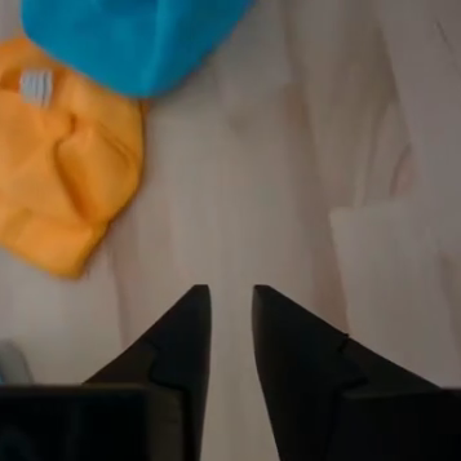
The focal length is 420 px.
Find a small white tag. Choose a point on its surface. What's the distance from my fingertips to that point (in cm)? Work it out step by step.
Where the fingertips would meet: pixel (238, 309), depth: about 11.0 cm
Small white tag: pixel (36, 78), depth: about 29.4 cm
Forward = object depth - fingertip depth = 29.4 - 11.0 = 18.4 cm
Right of the fingertips: about -12.5 cm
Down from the fingertips: about -13.1 cm
Distance = sqrt(forward^2 + right^2 + down^2) = sqrt(18.4^2 + (-12.5)^2 + (-13.1)^2) = 25.8 cm
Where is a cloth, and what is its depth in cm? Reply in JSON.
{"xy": [8, 142], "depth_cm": 30.3}
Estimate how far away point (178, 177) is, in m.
0.267
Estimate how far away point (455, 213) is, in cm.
20.6
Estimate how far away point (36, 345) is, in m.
0.296
